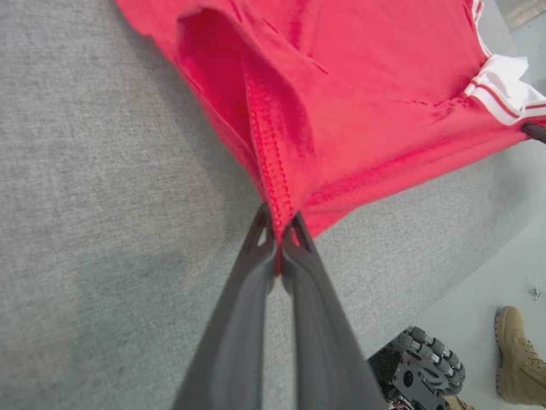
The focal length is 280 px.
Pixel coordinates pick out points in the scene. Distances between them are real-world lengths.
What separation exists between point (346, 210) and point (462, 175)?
0.536ft

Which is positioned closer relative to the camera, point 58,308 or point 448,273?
point 58,308

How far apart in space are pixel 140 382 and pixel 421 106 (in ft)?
0.857

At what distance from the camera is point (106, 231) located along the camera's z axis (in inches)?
4.44

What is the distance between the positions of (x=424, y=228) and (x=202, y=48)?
0.207m

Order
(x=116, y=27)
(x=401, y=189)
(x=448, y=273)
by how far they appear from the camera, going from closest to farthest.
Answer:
(x=116, y=27), (x=401, y=189), (x=448, y=273)

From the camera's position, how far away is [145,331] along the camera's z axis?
11.9cm

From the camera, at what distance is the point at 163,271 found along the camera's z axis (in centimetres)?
12.3

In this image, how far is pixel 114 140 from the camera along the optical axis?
0.382ft

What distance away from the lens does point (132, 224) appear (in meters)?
0.118

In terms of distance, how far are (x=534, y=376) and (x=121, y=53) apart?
1.191m

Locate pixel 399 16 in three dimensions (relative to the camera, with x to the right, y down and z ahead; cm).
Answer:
(11.3, -16.8, 23.7)

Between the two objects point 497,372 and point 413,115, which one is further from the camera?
point 497,372

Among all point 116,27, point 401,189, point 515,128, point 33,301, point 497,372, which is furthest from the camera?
point 497,372

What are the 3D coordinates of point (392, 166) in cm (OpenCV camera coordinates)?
(8.8, -2.8, 20.3)

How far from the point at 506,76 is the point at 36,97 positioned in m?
0.378

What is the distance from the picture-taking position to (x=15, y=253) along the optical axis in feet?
0.320

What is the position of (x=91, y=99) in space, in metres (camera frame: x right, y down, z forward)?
(-0.077, -0.045, 0.114)

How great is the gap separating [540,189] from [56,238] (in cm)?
58.0

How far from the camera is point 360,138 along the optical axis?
0.609 feet

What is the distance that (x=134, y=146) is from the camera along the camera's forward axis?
0.120 meters

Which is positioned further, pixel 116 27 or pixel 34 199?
pixel 116 27

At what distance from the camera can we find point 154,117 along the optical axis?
0.126 m
